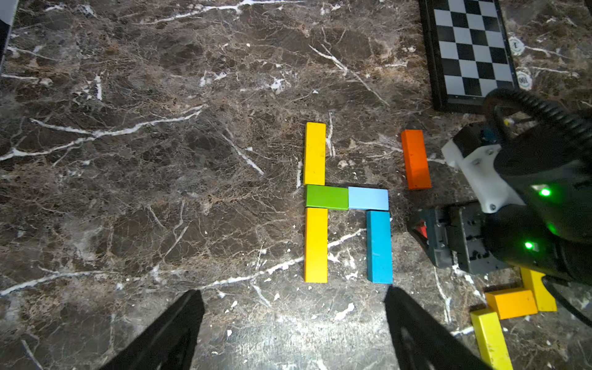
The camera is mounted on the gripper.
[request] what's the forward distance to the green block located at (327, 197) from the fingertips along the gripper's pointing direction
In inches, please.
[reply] 7.4in
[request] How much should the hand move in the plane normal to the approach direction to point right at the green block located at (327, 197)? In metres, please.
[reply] Right 0.051m and down 0.066m
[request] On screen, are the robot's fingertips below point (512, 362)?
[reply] No
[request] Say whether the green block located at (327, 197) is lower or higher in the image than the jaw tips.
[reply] Higher
